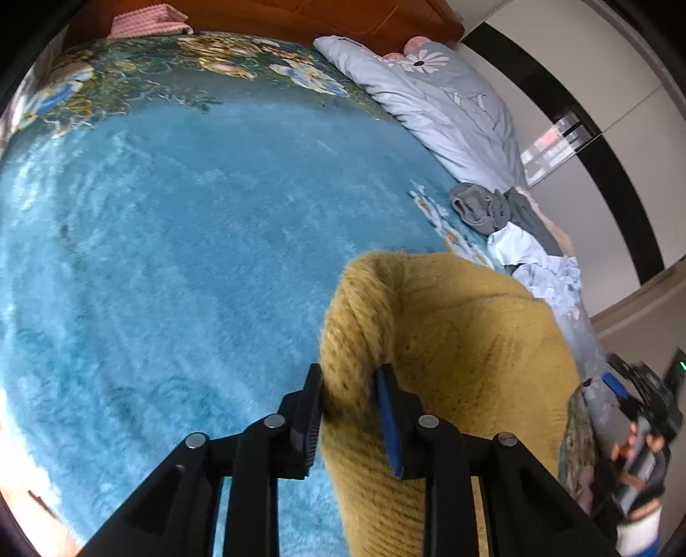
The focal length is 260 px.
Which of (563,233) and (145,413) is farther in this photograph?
(563,233)

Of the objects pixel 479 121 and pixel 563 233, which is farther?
pixel 479 121

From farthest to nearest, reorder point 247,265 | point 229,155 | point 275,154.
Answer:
point 275,154
point 229,155
point 247,265

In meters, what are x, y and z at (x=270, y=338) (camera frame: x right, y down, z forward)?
(-0.045, 0.022, 0.148)

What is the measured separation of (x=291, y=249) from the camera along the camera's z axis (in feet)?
0.612

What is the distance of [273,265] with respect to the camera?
6.77 inches

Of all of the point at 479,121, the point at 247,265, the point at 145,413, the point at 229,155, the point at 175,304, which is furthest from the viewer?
the point at 479,121

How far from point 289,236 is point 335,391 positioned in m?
0.130

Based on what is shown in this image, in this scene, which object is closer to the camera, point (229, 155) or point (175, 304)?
point (175, 304)

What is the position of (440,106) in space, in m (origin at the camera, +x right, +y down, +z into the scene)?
(0.294, -0.614, 0.626)

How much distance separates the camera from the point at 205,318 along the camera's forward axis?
131mm

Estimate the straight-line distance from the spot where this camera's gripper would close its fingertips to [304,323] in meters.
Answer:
0.048

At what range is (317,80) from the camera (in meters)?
0.432

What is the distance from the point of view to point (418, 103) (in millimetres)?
522

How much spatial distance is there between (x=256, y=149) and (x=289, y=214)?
91 mm

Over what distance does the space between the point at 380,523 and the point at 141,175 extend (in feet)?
0.841

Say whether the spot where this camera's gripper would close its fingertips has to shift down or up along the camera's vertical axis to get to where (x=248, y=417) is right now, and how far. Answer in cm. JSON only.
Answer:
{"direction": "down", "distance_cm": 2.6}

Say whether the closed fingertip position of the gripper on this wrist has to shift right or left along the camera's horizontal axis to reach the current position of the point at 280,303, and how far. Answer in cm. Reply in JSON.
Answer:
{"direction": "left", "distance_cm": 4.2}

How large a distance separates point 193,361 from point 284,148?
233 millimetres

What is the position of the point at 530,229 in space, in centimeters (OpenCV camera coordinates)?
(37.1, -14.4, 42.6)

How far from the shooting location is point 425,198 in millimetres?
388

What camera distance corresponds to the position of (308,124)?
30.0 cm

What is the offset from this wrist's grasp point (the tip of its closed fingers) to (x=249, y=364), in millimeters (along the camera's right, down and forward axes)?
(-53, 0, 3)

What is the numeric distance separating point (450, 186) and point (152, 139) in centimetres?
53.8

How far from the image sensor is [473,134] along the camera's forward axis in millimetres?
660

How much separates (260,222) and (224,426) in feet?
0.461

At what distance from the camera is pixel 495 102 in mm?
677
